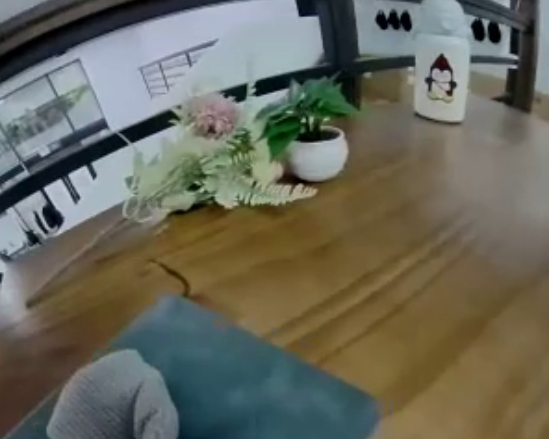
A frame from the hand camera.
Which object has the greater depth, the spot at pixel <243, 180> or the teal notebook at pixel <262, 391>?
Options: the teal notebook at pixel <262, 391> | the spot at pixel <243, 180>
the spot at pixel <243, 180>

Find the distance between the grey-white cloth at pixel <106, 401> and the camera.
Options: 5.0 centimeters | 24.9 centimeters | 14.6 centimeters | 8.5 centimeters
8.5 centimeters

quick q: the spot at pixel <21, 265> farther from cam than the spot at pixel <78, 386>?
Options: Yes | No
Yes

Checking: how far is the spot at pixel <73, 317> from my camera right now?
Options: 2.5 centimeters | 16.6 centimeters | 4.8 centimeters | 8.9 centimeters
16.6 centimeters

For this photo, is the spot at pixel <56, 284> or the spot at pixel <188, 102> closer to the camera?
Options: the spot at pixel <56, 284> | the spot at pixel <188, 102>
the spot at pixel <56, 284>

Now find how far the grey-white cloth at pixel <106, 401> is from the teal notebook at pixel <262, 391>.
Options: 7.0 centimeters | 11.6 centimeters
7.0 centimeters

depth of the spot at pixel <395, 226>
Options: 14.8 centimeters | 23.9 centimeters
23.9 centimeters

